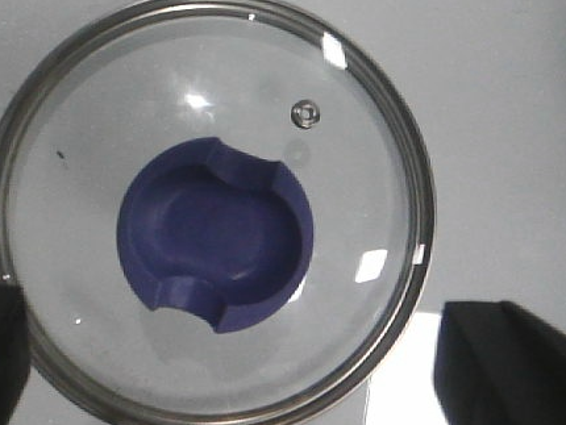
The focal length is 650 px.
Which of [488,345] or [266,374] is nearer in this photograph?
[488,345]

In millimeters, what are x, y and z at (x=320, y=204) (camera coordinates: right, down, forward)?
(14, -3, 253)

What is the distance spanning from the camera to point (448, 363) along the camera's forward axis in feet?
0.35

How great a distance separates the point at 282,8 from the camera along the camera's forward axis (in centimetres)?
24.2

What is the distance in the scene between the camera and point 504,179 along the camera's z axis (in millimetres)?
261

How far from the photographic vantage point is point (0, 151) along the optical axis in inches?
9.15

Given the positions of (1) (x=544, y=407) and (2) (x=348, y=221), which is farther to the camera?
(2) (x=348, y=221)

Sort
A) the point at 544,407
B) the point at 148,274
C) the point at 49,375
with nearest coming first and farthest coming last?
1. the point at 544,407
2. the point at 148,274
3. the point at 49,375

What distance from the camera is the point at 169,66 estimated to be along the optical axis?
0.24 metres

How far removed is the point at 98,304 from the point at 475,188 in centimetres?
15.3

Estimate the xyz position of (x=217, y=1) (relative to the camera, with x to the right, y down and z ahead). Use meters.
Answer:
(-0.024, -0.078, 0.238)

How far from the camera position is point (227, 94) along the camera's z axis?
243mm

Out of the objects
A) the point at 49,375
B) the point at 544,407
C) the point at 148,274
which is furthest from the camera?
the point at 49,375

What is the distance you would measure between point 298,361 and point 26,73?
0.15 m

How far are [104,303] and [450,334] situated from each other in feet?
0.56

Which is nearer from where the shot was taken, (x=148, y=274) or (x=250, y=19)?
(x=148, y=274)

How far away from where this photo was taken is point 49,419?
0.25 m

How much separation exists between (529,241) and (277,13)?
0.13 metres

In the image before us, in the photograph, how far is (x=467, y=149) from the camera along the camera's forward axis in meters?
0.26

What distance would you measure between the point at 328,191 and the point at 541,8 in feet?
0.35

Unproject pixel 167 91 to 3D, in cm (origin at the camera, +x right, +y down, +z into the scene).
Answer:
(-4.3, -4.6, 24.0)

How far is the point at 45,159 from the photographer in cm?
23.6

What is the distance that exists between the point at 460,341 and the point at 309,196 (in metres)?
0.15
